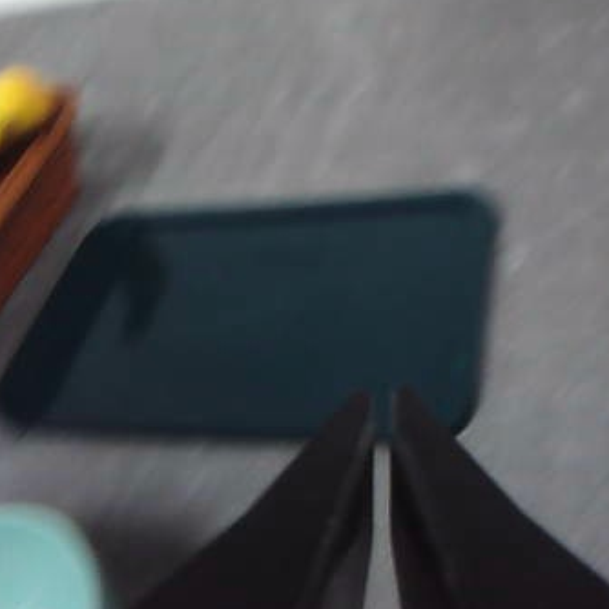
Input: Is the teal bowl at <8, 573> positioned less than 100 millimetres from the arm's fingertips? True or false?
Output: false
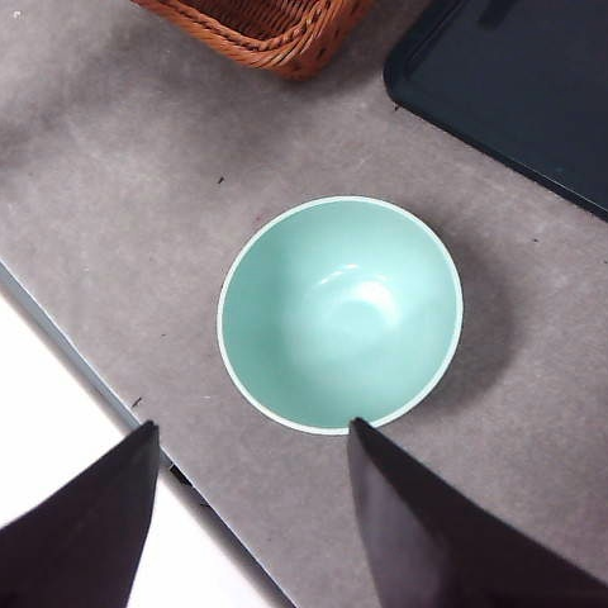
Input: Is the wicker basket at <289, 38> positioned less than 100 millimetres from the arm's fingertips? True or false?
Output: false
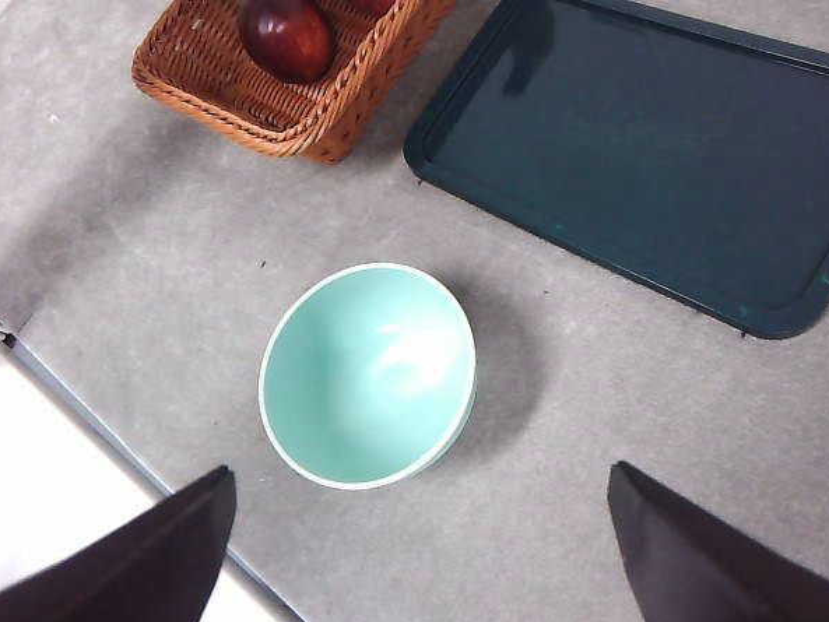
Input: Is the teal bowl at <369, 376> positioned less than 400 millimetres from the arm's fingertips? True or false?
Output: true
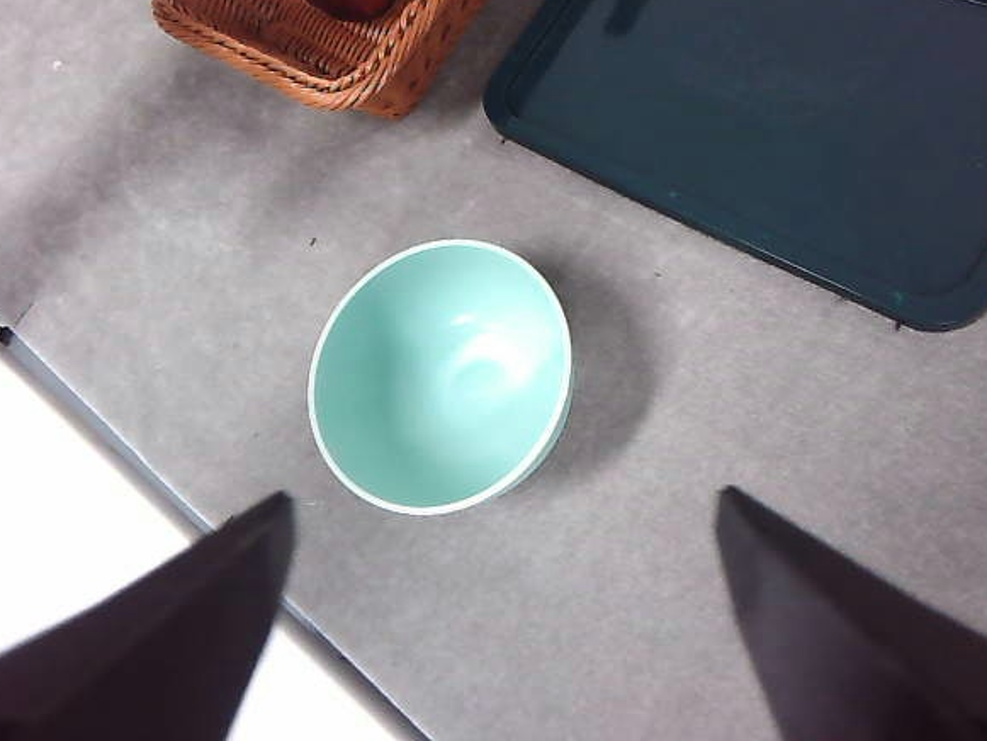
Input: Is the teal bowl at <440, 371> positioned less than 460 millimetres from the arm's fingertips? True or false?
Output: true
